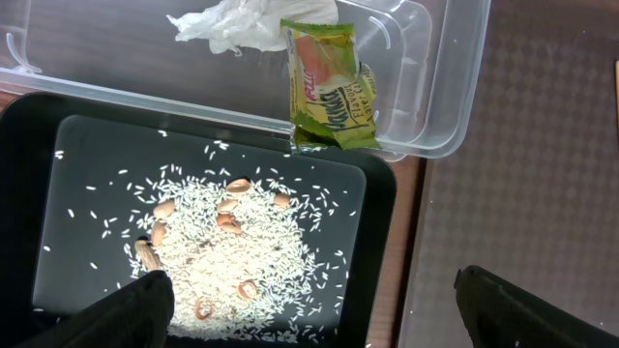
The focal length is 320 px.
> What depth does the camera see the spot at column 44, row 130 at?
0.224 metres
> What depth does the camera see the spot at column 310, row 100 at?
0.172 metres
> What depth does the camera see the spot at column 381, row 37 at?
0.271 metres
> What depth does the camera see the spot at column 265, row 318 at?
0.272 metres
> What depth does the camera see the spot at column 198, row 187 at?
0.253 metres
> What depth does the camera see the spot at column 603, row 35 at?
0.314 metres
